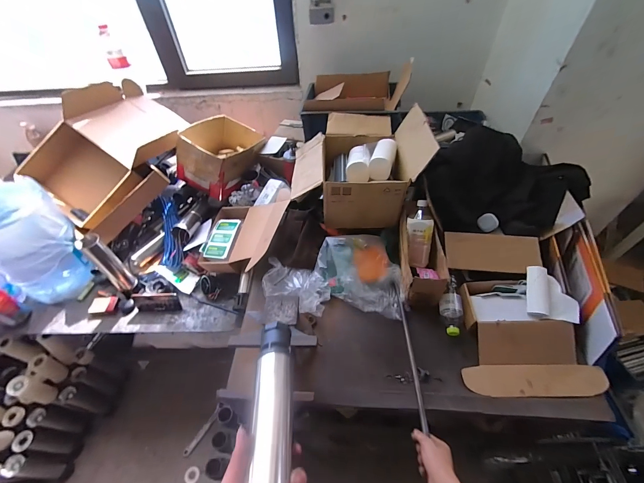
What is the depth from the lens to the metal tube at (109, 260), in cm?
100.7
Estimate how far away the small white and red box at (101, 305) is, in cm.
108.1
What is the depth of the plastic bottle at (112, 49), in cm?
134.4
